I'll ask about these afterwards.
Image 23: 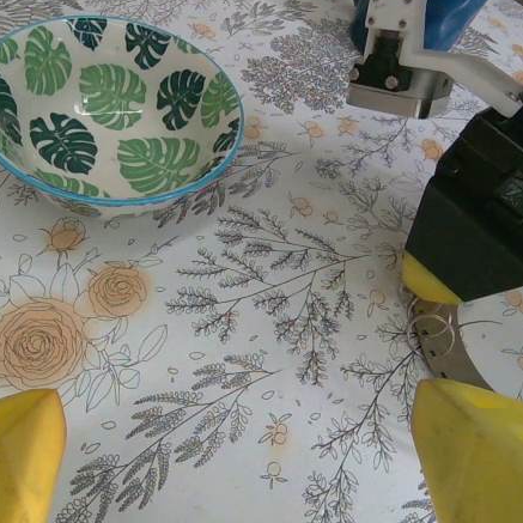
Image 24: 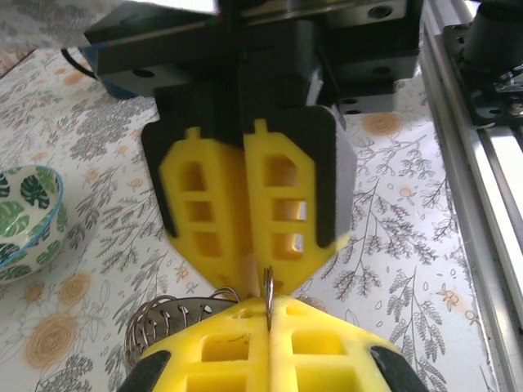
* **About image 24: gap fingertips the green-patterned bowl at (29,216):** 33 centimetres.
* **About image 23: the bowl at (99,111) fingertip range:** 21 centimetres.
